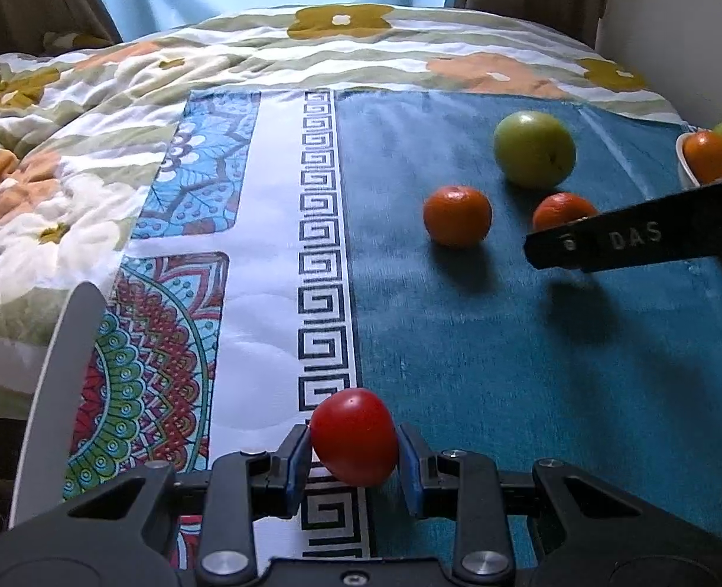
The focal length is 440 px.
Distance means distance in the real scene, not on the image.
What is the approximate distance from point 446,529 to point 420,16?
1215 mm

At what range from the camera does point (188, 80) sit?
803mm

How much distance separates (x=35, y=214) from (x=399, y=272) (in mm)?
658

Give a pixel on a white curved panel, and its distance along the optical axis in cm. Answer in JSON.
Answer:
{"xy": [61, 399], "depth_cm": 15.0}

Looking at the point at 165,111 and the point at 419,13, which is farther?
the point at 419,13

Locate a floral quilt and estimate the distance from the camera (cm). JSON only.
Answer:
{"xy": [67, 121], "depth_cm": 74.5}

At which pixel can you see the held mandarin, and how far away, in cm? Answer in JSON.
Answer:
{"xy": [560, 209], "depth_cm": 20.2}

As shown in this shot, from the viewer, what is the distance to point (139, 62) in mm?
832

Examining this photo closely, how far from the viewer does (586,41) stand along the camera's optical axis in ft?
4.040

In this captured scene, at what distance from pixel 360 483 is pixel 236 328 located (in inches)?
3.93

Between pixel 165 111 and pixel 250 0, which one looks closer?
pixel 165 111

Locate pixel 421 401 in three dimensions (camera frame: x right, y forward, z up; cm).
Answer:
(2.6, 18.1, -4.5)

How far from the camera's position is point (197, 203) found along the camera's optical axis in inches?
10.19

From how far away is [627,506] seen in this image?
7.1cm

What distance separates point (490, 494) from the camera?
0.080 meters

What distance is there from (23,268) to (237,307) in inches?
18.87

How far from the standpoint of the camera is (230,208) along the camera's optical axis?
0.256m

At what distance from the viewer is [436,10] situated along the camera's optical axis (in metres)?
1.041

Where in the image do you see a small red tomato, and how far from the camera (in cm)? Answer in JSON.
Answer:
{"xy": [353, 428], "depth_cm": 13.1}

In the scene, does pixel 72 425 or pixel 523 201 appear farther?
pixel 523 201

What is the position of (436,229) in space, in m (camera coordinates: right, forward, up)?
(0.039, 0.224, 0.033)
